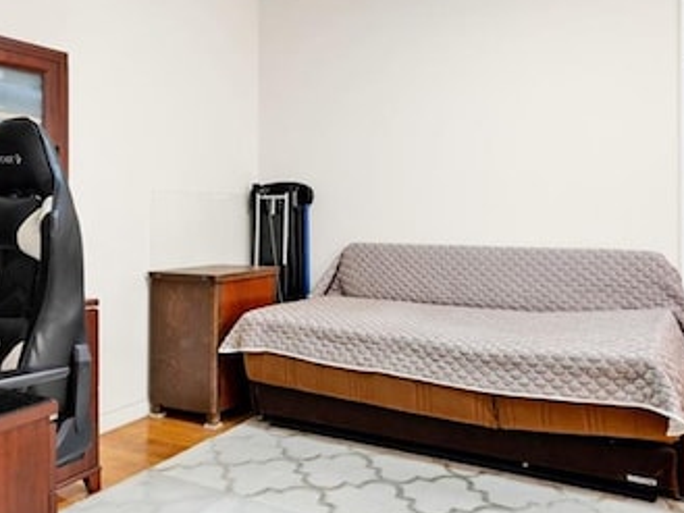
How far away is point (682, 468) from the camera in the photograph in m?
2.31

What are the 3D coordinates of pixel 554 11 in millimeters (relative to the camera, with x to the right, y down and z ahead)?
(1140, -1315, 3313)

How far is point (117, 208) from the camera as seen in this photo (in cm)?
326

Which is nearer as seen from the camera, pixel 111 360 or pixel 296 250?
pixel 111 360

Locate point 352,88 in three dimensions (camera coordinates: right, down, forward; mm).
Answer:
(73, -1052, 3945)

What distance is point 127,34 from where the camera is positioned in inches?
129

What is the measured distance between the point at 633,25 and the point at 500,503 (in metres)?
2.40

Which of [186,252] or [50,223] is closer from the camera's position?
[50,223]

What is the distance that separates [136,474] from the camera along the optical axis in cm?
269

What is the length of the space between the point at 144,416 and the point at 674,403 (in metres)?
2.57

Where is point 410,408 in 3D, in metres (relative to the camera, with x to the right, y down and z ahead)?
(0.30, 0.66, 2.76)

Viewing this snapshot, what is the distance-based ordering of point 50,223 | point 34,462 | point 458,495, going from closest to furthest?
point 34,462 < point 50,223 < point 458,495

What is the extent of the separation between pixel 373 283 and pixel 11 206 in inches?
87.0

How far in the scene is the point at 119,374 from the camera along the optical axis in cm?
332

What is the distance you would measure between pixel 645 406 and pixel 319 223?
238 centimetres

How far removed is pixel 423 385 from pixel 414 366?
0.09 metres

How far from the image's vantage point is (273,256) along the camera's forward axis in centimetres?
409

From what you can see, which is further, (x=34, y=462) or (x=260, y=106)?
(x=260, y=106)

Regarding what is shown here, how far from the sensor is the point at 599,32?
3.20 metres

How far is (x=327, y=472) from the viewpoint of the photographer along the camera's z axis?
267 centimetres

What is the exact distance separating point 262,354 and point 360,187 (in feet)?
4.34

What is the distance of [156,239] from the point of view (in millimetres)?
3519

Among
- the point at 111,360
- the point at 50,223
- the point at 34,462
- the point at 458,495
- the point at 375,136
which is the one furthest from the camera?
the point at 375,136
